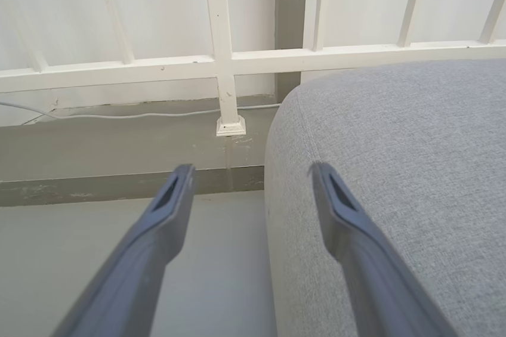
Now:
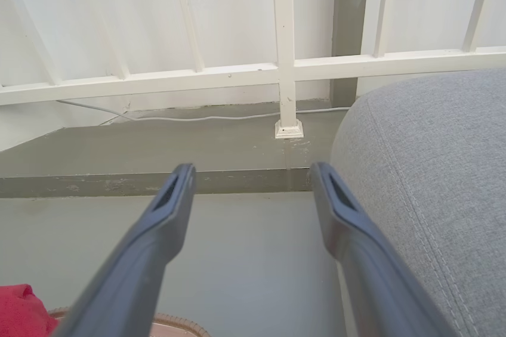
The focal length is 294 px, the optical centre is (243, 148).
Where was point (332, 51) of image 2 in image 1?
[275, 45]
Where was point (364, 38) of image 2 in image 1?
[305, 32]
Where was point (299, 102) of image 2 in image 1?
[241, 98]
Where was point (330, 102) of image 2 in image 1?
[275, 98]
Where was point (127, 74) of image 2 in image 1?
[44, 66]
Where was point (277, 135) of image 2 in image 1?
[219, 132]
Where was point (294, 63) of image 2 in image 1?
[232, 56]
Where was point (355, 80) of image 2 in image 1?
[298, 74]
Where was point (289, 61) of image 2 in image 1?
[225, 54]
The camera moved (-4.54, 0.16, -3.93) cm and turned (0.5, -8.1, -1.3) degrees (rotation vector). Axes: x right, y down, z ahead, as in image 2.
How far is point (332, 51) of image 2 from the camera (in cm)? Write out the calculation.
Match in image 1: (275, 45)
Lens distortion: small
Without the rotation = (275, 45) rotated by (-0.5, 8.1, 1.3) degrees = (320, 46)
Disparity in x = 320 - 332 = -12 px
Pixels from centre = 320 - 243 = 77 px
Depth = (focal length × move right - pixels from centre × move ahead) / disparity = (294 × (-4.54) - 77 × (-3.93)) / (-12) = (-1334.76 - (-302.61)) / (-12) = -1032.15 / (-12) = 86.0 cm
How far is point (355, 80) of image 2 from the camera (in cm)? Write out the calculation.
Match in image 1: (298, 74)
Lens distortion: small
Without the rotation = (298, 74) rotated by (-0.5, 8.1, 1.3) degrees = (344, 76)
Disparity in x = 344 - 355 = -11 px
Pixels from centre = 344 - 243 = 101 px
Depth = (focal length × move right - pixels from centre × move ahead) / disparity = (294 × (-4.54) - 101 × (-3.93)) / (-11) = (-1334.76 - (-396.93)) / (-11) = -937.83 / (-11) = 85.3 cm
